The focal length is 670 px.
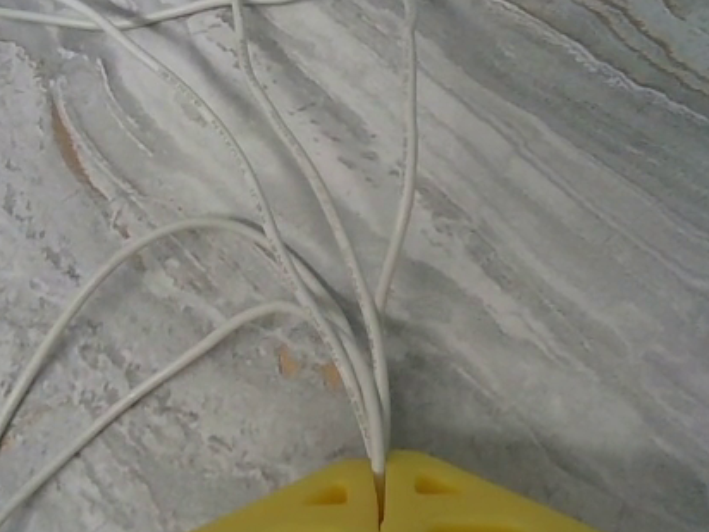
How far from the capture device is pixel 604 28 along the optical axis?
113mm

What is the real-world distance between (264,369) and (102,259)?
3.4 cm

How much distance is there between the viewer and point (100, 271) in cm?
11.3

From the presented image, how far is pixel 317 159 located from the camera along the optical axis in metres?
0.113

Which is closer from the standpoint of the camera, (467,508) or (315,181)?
(467,508)

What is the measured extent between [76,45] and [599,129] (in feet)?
0.317

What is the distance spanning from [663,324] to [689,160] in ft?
0.090

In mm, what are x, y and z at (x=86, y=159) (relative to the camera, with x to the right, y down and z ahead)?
(-47, -19, 119)

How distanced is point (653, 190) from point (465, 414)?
0.046 m

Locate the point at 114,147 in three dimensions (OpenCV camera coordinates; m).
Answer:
(-0.042, -0.021, 0.119)

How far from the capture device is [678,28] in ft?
0.366

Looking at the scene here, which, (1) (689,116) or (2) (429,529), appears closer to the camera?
(2) (429,529)

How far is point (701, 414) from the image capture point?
3.72 inches

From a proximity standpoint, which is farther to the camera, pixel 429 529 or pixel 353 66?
pixel 353 66

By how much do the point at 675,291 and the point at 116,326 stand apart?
87 mm

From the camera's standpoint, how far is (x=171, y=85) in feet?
0.397

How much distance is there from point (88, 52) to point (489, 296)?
87 millimetres

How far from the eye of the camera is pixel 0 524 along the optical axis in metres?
0.103

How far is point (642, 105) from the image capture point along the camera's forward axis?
0.109 metres

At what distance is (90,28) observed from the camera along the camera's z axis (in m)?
0.127

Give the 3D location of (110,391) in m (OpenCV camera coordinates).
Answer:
(-0.038, 0.020, 0.107)
